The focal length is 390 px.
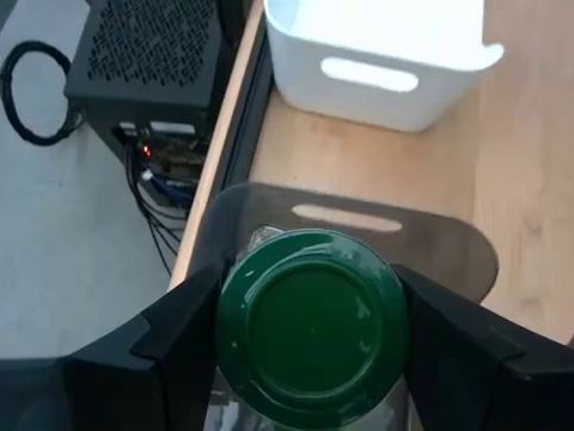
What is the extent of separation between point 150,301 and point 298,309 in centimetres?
105.6

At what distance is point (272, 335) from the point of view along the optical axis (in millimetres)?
81

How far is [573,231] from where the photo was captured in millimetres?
270

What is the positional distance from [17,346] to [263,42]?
1.112 m

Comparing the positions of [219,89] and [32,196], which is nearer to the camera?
[219,89]

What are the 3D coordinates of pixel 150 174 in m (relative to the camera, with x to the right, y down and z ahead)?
(-0.296, -0.089, 0.823)

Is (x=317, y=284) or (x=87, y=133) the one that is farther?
(x=87, y=133)

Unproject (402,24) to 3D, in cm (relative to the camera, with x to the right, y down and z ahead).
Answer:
(9.3, -15.5, 31.8)

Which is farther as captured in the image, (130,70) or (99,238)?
(99,238)

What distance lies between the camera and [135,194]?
2.646 feet

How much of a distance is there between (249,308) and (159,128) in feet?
2.191

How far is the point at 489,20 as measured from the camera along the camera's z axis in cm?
32.6

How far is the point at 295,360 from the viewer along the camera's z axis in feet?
0.265

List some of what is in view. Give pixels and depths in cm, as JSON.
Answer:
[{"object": "green-lidded jar", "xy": [311, 326], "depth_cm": 8.1}]

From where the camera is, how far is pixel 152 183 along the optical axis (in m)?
0.838

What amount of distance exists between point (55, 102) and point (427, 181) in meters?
1.274

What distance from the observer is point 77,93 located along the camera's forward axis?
60.7 centimetres

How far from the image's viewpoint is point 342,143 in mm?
285
